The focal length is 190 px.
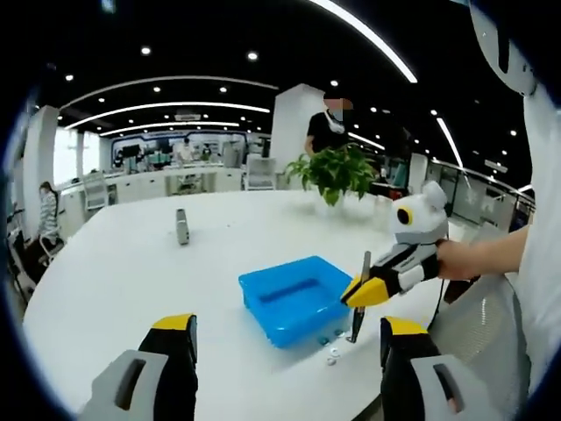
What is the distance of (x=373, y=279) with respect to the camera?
191 millimetres

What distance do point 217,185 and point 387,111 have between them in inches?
151.15

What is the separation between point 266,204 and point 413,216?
29.18 inches

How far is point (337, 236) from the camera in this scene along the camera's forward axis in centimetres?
60.8

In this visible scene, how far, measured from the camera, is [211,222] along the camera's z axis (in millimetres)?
602

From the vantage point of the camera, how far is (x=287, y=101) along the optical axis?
3.01 m

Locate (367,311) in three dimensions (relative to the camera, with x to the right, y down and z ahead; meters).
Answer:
(0.137, 0.150, 0.287)

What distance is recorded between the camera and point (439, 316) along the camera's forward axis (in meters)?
0.25

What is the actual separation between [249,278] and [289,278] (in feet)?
0.27

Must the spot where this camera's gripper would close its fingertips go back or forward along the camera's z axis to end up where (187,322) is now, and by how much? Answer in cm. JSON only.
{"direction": "back", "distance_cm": 3.2}

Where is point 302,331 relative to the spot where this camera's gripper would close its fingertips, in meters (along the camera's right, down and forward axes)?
(0.012, 0.081, 0.108)

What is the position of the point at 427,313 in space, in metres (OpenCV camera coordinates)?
(0.274, 0.172, 0.269)

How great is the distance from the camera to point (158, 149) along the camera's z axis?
3896 mm

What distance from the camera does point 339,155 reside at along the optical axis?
0.69 metres

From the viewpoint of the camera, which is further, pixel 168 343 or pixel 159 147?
pixel 159 147

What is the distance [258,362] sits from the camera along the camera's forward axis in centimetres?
18.6

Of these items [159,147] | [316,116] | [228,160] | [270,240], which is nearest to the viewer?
[270,240]

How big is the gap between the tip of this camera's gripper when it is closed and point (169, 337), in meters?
0.08

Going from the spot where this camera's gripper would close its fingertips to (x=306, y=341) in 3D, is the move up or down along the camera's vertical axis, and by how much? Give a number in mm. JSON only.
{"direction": "down", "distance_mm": 102}

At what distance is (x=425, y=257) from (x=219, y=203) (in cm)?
83.4

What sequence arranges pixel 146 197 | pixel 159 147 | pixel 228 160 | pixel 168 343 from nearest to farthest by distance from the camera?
pixel 168 343, pixel 146 197, pixel 228 160, pixel 159 147

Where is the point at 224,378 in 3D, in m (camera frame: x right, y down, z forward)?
(-0.079, 0.177, 0.154)

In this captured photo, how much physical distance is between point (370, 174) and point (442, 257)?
60.3 centimetres

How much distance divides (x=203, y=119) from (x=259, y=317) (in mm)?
5841

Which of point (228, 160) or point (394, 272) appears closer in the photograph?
point (394, 272)

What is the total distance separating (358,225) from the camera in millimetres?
732

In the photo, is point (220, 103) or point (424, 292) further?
point (220, 103)
